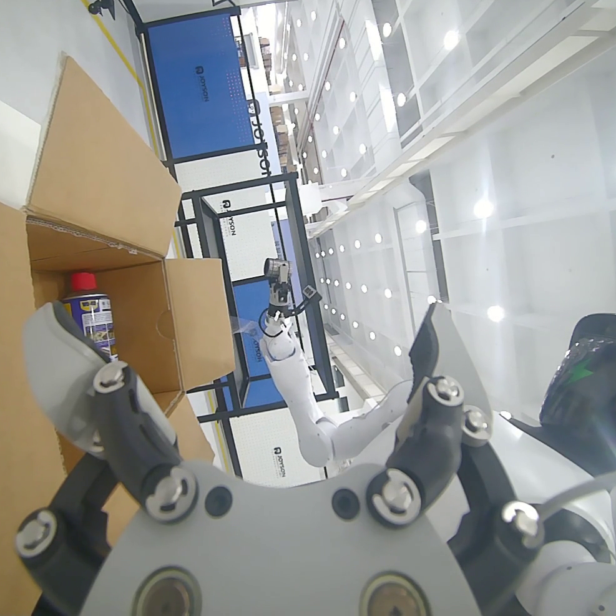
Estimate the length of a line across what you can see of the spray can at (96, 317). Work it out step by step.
Actual size ~ 12.6 cm
Opposite edges: (70, 277), (116, 347)
Apparent size = sqrt((116 - 70)**2 + (347 - 277)**2) = 84 px
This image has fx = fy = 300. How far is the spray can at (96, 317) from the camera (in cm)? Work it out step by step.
Distance = focal length * actual size / apparent size = 300 * 12.6 / 84 = 45.0 cm
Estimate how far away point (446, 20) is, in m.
3.55
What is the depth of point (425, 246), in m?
4.83
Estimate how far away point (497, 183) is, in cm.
374.8
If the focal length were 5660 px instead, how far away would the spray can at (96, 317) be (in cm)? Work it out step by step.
Distance = focal length * actual size / apparent size = 5660 * 12.6 / 84 = 849.0 cm
